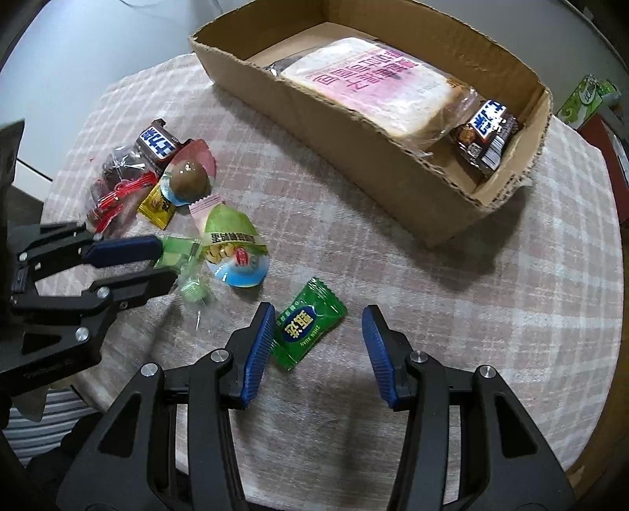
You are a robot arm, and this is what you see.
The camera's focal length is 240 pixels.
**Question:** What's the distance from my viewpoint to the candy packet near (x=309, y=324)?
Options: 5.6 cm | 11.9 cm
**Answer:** 11.9 cm

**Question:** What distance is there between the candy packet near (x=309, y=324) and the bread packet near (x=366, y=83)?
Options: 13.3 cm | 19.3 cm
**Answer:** 13.3 cm

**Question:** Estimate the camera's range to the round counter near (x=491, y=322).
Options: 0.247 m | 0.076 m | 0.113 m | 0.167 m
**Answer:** 0.113 m

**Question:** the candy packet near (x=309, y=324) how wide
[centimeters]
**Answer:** 2.4 cm.

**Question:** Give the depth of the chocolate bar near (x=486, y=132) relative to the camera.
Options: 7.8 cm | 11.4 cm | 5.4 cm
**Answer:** 11.4 cm

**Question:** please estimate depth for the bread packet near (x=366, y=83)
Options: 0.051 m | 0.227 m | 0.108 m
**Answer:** 0.108 m

